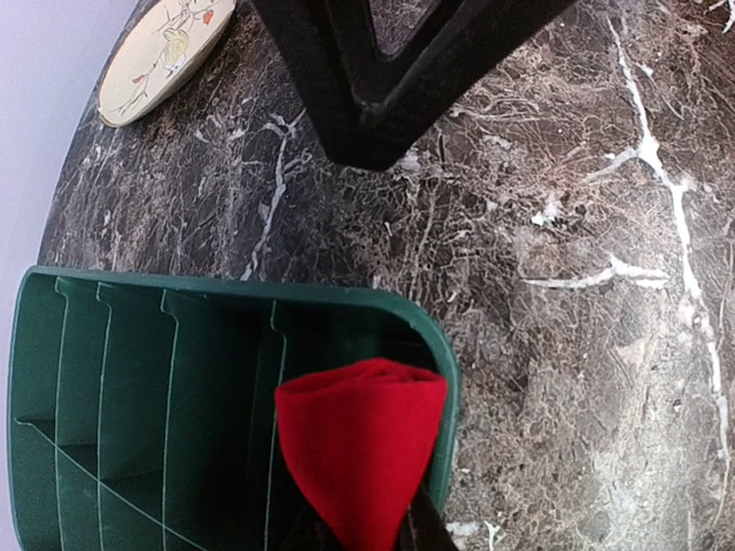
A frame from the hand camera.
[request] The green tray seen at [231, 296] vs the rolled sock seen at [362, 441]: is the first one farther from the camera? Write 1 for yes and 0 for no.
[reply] 1
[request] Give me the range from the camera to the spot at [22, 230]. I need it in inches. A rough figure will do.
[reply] 15 in.
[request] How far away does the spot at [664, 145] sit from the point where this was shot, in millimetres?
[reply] 156 mm.
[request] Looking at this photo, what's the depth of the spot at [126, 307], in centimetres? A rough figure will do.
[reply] 19 cm.
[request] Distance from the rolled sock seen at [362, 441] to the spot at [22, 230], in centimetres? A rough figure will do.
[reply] 54 cm.
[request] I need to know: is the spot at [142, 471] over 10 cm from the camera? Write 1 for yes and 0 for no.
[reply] 1
